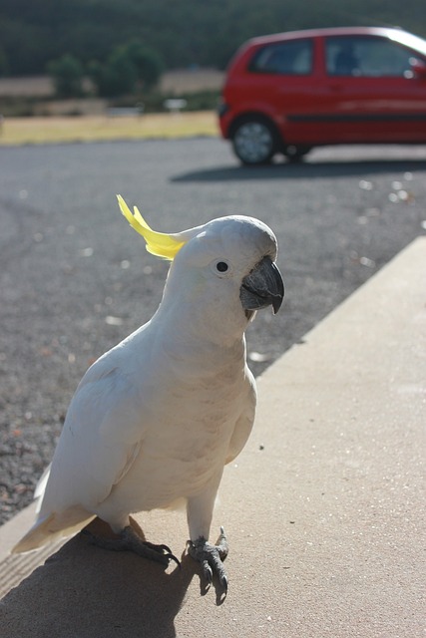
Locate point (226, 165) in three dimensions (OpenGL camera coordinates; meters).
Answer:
(0.20, 2.22, -11.98)

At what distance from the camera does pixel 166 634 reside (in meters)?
2.02

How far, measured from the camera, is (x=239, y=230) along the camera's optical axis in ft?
6.15

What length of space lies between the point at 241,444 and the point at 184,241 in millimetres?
645

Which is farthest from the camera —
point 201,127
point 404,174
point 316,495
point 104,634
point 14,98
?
point 14,98

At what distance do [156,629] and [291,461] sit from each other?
86 cm

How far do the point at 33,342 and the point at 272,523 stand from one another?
276 centimetres

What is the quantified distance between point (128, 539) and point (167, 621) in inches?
14.4

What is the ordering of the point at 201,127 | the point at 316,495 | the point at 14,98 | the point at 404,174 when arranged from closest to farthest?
the point at 316,495
the point at 404,174
the point at 201,127
the point at 14,98

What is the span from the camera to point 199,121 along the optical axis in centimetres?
2423

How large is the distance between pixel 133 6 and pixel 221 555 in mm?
77369

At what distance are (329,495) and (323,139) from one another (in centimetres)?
872

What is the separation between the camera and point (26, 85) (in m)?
55.7

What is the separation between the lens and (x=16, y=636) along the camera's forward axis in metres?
2.06

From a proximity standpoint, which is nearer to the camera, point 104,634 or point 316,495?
point 104,634

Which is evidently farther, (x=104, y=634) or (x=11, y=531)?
(x=11, y=531)

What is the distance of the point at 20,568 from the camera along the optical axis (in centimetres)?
260

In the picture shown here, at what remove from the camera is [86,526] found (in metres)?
2.56

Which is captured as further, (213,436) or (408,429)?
(408,429)

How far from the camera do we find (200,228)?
2.05 meters

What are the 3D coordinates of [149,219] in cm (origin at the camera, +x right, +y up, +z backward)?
(-61, 95, -791)

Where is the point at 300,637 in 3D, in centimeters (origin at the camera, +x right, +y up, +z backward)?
(21, -75, -196)

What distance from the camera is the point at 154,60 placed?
5084cm
